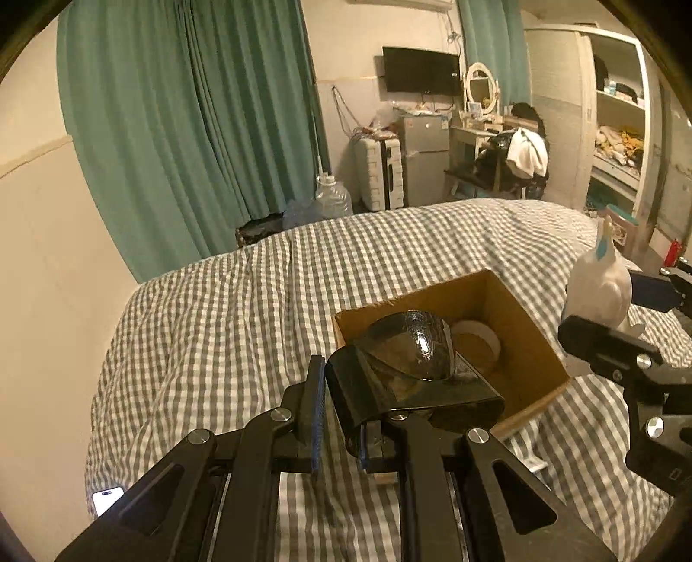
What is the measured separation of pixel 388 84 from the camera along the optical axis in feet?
5.442

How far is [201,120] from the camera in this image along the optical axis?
1503mm

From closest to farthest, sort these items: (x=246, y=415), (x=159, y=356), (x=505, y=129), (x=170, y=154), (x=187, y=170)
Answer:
(x=246, y=415) < (x=159, y=356) < (x=170, y=154) < (x=187, y=170) < (x=505, y=129)

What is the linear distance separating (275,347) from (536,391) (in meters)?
0.359

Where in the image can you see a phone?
(108, 498)

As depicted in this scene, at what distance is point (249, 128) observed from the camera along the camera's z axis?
5.847 feet

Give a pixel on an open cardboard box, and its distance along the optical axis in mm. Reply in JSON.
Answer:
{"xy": [523, 341], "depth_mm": 255}

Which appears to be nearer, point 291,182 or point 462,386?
point 462,386

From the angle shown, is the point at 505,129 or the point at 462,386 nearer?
the point at 462,386

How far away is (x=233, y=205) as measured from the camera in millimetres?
2017

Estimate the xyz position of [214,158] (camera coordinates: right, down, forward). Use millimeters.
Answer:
(-964, -1083, 1736)

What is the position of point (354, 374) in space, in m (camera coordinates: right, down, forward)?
(0.007, 0.034, 0.110)

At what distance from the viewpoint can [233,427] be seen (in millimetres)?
275

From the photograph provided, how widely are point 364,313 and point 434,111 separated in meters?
2.357

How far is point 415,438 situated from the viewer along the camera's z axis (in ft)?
0.219

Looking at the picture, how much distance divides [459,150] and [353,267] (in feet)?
6.660

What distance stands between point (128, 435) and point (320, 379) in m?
0.433

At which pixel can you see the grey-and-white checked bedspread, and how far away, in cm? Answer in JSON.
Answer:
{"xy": [242, 311], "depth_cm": 43.3}

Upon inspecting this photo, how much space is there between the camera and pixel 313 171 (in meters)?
2.127

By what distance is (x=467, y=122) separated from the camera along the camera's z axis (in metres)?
1.753
